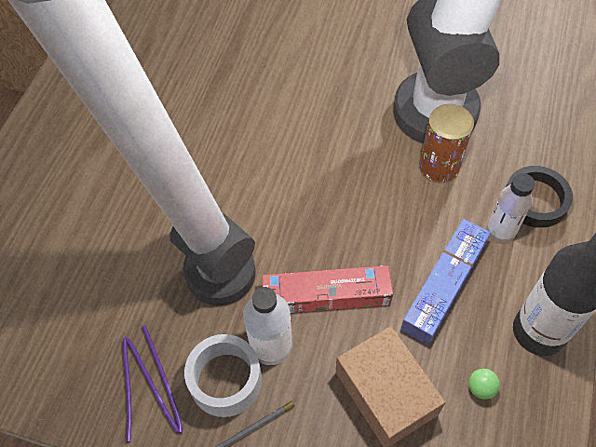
**Question:** what's the real distance the ball at column 484, row 384 to pixel column 432, row 28
**Answer:** 50.4 centimeters

**Question:** does pixel column 237, row 271 exceed 200 centimeters in distance from the camera
Write 1 for yes and 0 for no.
**Answer:** 0

**Question:** Check if the box at column 444, row 281 is closer to camera than pixel column 112, row 32. Write 1 for yes and 0 for no.
**Answer:** 0

**Question:** I'd like to know the distance between the box at column 444, row 281 and pixel column 237, row 271.
**Answer:** 29.4 centimeters

**Question:** The ball at column 484, row 384 — depth?
**Answer:** 91.1 centimeters

